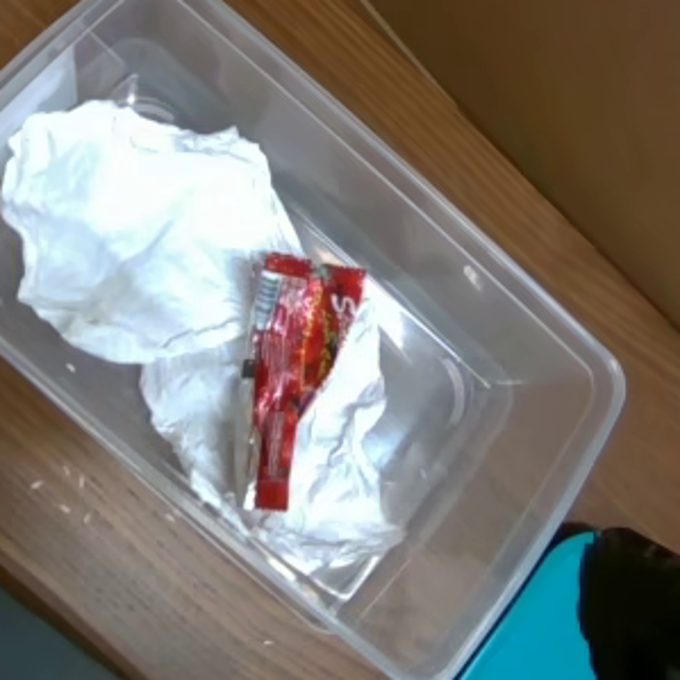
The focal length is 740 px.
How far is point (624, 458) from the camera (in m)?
0.472
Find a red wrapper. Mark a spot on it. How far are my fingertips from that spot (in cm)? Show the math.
Where the fingertips would meet: at (225, 556), depth ~ 9.5 cm
Red wrapper: at (308, 294), depth ~ 39.9 cm
Forward = object depth - fingertip depth = 39.9 - 9.5 = 30.4 cm
Right of the fingertips ~ 4.1 cm
Down from the fingertips ~ -3.4 cm
Straight-line distance = sqrt(forward**2 + right**2 + down**2) = sqrt(30.4**2 + 4.1**2 + (-3.4)**2) = 30.9 cm
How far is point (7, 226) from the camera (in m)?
0.395
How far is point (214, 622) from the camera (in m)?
0.399
